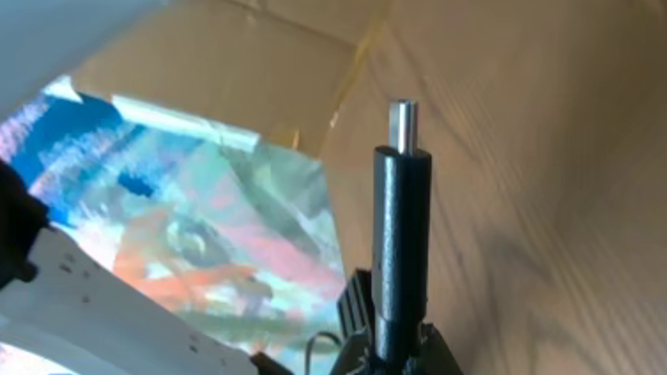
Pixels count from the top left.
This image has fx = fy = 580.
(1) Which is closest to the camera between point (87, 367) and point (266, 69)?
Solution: point (87, 367)
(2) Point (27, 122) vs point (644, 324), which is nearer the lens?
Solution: point (644, 324)
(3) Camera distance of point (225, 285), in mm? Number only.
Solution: 1172
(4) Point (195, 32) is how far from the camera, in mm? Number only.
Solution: 861
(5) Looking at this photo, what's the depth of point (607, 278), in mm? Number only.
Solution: 343
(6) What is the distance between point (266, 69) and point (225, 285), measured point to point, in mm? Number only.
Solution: 476
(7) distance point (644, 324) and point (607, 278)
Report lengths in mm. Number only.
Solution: 39
